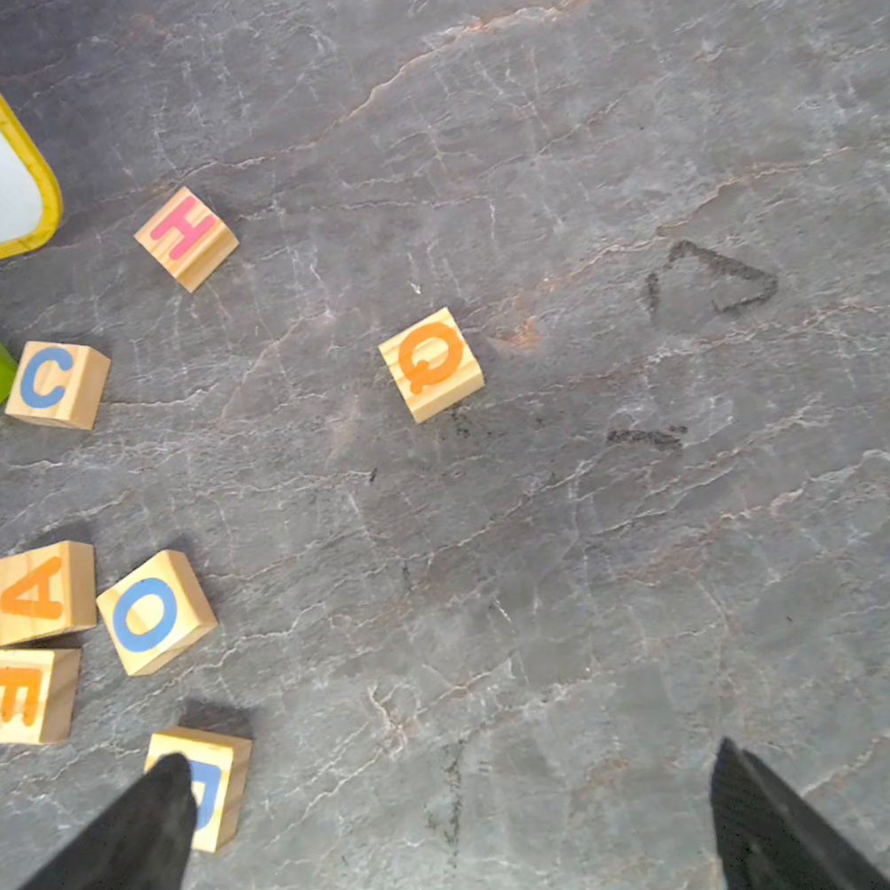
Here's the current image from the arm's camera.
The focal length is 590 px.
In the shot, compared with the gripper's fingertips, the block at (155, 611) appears higher.
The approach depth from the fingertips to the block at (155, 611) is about 10.2 cm.
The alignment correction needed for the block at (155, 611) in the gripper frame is 10.6 cm to the left and 5.3 cm down.
